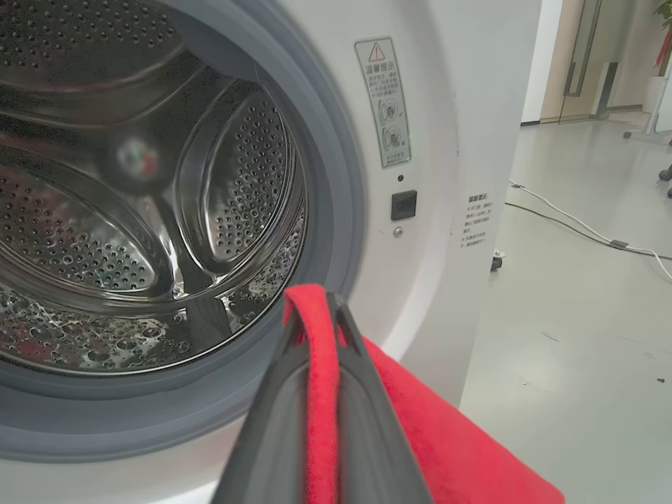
Operator: Kindly provide the distance between the sticker at column 386, row 101 and the small writing at column 478, row 221. (Unit: cm) Reply in plain English.
Robot: Roughly 12.2 cm in a straight line.
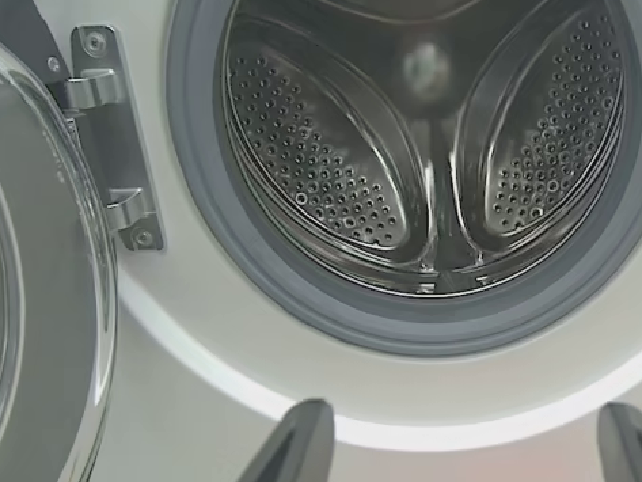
Operator: Kindly provide the distance between the spot at column 606, row 336 and the metal hinge at column 109, row 136. (Unit: cm) Reply in plain English.
Robot: Roughly 34.9 cm in a straight line.
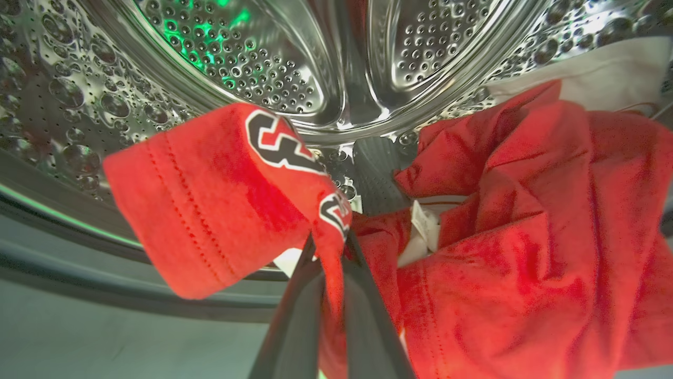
Operator: Kindly provide the distance between the spot at column 465, row 78 and the spot at column 570, row 25. (Unit: cm) Reply in plain English.
Robot: Roughly 11.5 cm in a straight line.
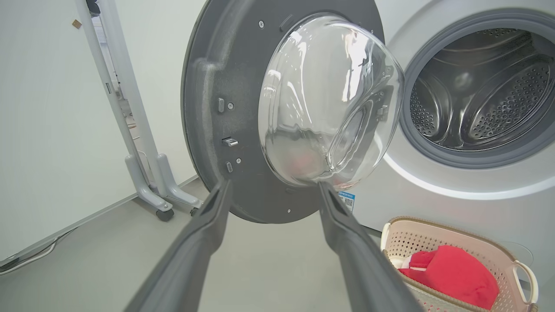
Operator: Kindly provide the distance between the spot at column 152, row 193 and the spot at column 392, row 211. (Unit: cm) Reply in plain English.
Robot: Roughly 73.7 cm in a straight line.
